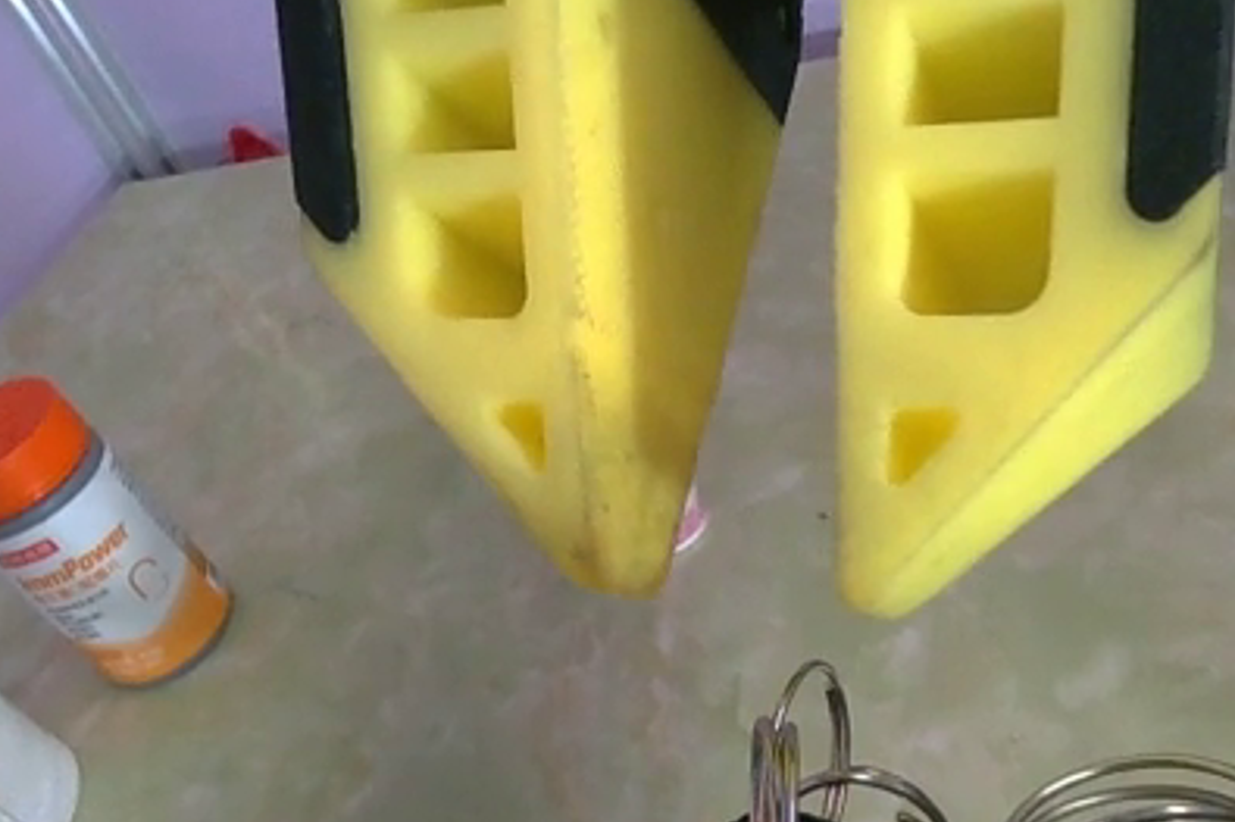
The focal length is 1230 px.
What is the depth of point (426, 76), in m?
0.10
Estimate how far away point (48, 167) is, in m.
0.77
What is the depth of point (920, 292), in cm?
9.0
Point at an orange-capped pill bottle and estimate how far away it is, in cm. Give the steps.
Position in the image: (73, 532)
Endpoints: (19, 588), (127, 480)
Span in pixels = √((127 - 19)² + (588 - 480)²) = 153 px
True span ≈ 4.8 cm
Distance from the camera = focal length · true span / span in pixels = 1230 · 4.8 / 153 = 38.6 cm
